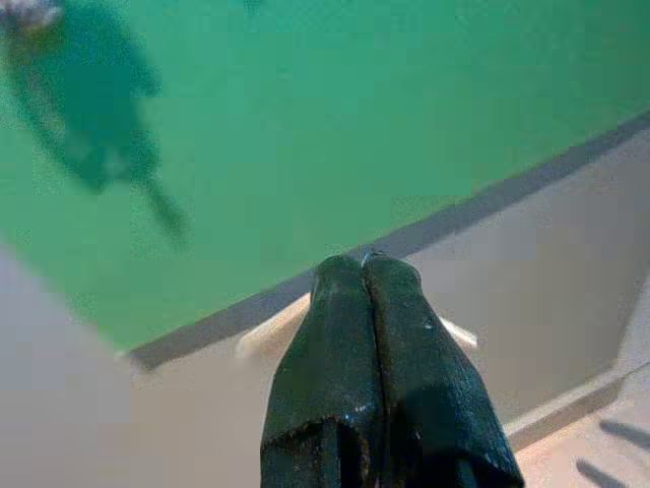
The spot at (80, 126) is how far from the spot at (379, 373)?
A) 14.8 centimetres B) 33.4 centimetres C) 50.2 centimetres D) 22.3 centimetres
D
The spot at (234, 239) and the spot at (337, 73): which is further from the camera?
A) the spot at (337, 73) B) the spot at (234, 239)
B
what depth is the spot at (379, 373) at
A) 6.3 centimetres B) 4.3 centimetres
A
